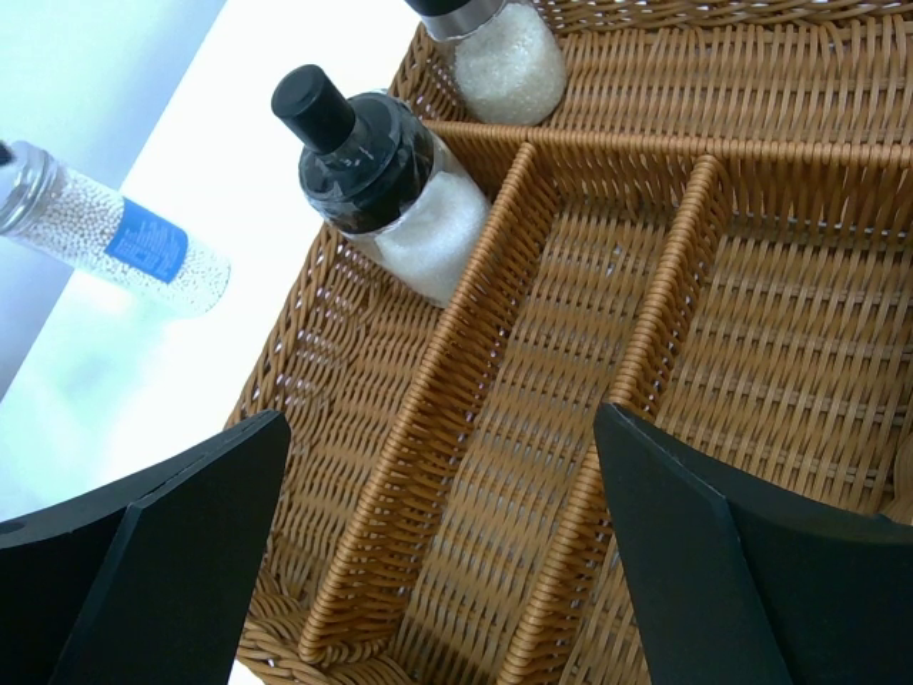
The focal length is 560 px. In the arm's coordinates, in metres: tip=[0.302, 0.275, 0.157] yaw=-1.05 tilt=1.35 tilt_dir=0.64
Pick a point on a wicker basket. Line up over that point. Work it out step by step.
Wicker basket: at (692, 257)
Going straight down, the gripper lands at: (583, 497)
Gap right in the image ≈ 0.066 m
Gap up in the image ≈ 0.082 m
Image right, in the arm's axes = (cos(yaw), sin(yaw)) = (cos(-1.05), sin(-1.05)) = (0.498, -0.867)
Image up, in the arm's axes = (-sin(yaw), cos(yaw)) = (0.867, 0.498)
Move = gap right * image right + gap up * image up = 0.066 * (0.498, -0.867) + 0.082 * (0.867, 0.498) = (0.104, -0.016) m
Target = tip + move = (0.302, 0.275) + (0.104, -0.016) = (0.406, 0.259) m
Distance to move = sqrt(0.104^2 + (-0.016)^2) = 0.105 m
Lined up before moving (within 0.02 m)? 0.105 >= 0.02, so no
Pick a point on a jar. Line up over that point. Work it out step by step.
Jar: at (59, 213)
Going straight down, the gripper lands at: (583, 497)
Gap right in the image ≈ -0.268 m
Gap up in the image ≈ 0.177 m
Image right, in the arm's axes = (cos(yaw), sin(yaw)) = (cos(-1.05), sin(-1.05)) = (0.498, -0.867)
Image up, in the arm's axes = (-sin(yaw), cos(yaw)) = (0.867, 0.498)
Move = gap right * image right + gap up * image up = -0.268 * (0.498, -0.867) + 0.177 * (0.867, 0.498) = (0.020, 0.321) m
Target = tip + move = (0.302, 0.275) + (0.020, 0.321) = (0.322, 0.596) m
Distance to move = sqrt(0.020^2 + 0.321^2) = 0.322 m
Lined up before moving (within 0.02 m)? 0.322 >= 0.02, so no
